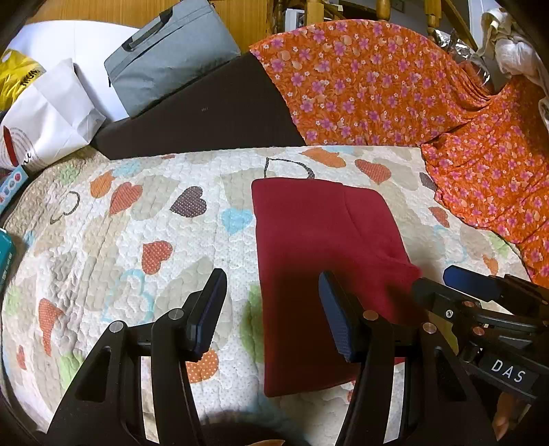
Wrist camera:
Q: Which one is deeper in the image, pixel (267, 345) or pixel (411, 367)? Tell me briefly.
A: Pixel (267, 345).
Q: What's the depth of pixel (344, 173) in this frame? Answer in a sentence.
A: It's roughly 42.3 centimeters from the lens.
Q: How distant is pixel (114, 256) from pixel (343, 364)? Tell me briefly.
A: Around 35.7 centimeters.
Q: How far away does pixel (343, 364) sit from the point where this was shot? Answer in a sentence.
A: The camera is 13.6 centimeters from pixel (343, 364).
